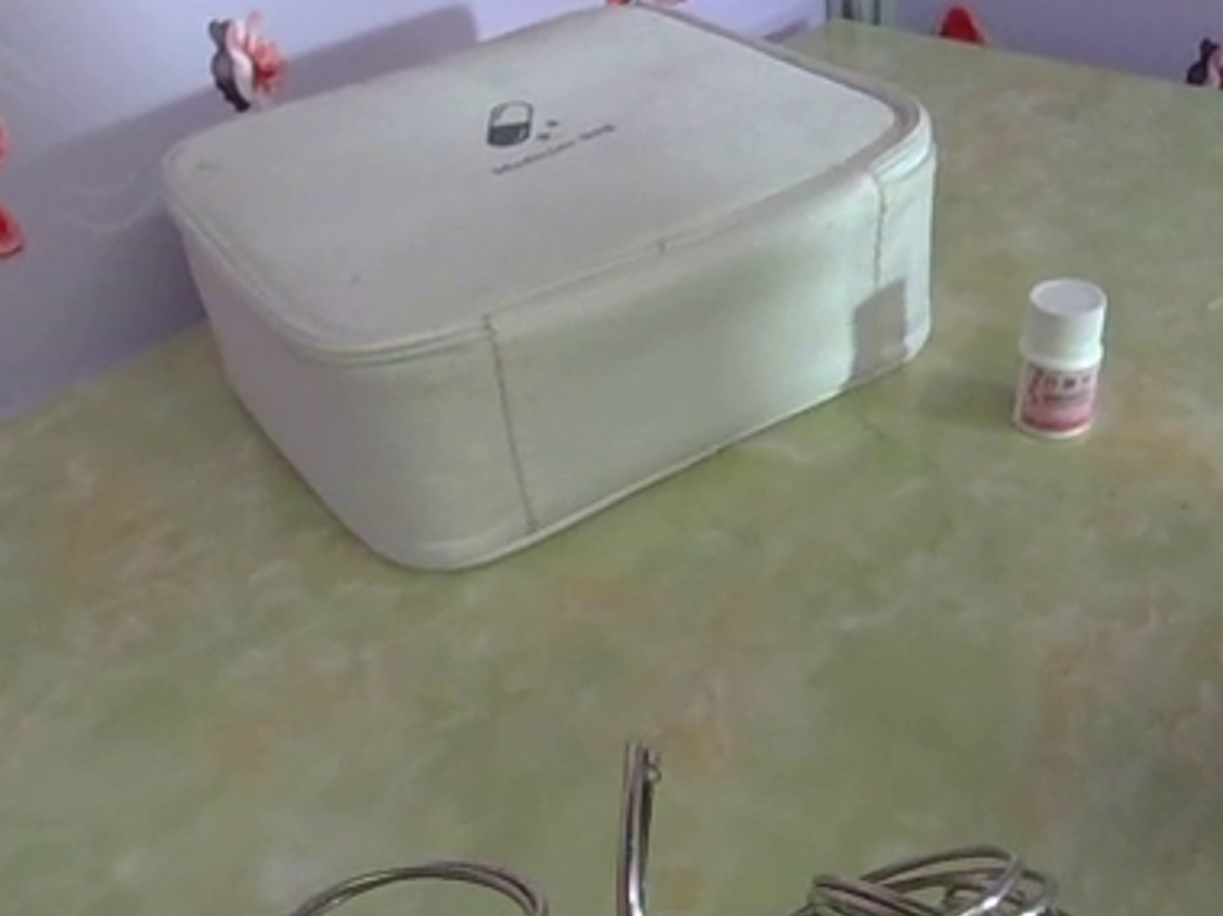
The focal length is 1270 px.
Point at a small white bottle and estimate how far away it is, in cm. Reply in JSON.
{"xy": [1066, 308], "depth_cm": 42.8}
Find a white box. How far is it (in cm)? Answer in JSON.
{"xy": [527, 269], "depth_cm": 40.9}
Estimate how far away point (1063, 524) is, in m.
0.42
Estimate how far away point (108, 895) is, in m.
0.34
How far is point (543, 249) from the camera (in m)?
0.42
